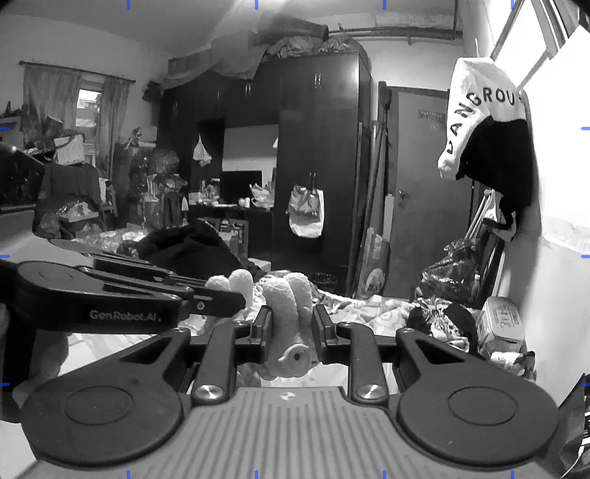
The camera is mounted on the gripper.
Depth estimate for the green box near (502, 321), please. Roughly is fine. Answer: About 0.8 m.
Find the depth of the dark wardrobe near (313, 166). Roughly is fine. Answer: Around 2.4 m.
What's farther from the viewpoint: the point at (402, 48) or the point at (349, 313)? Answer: The point at (402, 48) is the farther one.
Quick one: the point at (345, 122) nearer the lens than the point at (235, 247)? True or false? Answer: True.
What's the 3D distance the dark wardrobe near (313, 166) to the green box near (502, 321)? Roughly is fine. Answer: Approximately 2.0 m.
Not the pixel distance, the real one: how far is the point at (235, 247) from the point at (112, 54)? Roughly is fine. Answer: Straight line: 3.2 m.
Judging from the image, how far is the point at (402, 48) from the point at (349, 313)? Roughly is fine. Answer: 2.8 m or so.
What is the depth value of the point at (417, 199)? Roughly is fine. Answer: The depth is 2.3 m.
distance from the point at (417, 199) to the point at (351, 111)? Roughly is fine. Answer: roughly 1.0 m
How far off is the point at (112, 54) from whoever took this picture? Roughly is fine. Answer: That's 2.4 m.
